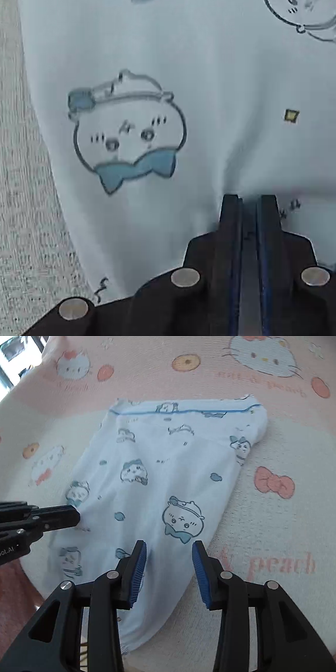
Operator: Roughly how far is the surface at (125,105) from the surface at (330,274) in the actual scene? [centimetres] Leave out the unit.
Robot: 9.5
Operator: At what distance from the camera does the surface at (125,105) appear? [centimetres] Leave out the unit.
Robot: 13.8
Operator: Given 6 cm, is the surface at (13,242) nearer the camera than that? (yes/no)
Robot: no
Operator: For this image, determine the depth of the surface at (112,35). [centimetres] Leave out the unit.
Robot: 14.2
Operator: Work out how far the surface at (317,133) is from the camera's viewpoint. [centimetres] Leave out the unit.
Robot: 13.1
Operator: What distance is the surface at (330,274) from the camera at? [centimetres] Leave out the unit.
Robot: 7.8
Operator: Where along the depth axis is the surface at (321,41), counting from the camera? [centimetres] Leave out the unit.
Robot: 13.5
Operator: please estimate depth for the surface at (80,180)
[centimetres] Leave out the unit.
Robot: 13.7
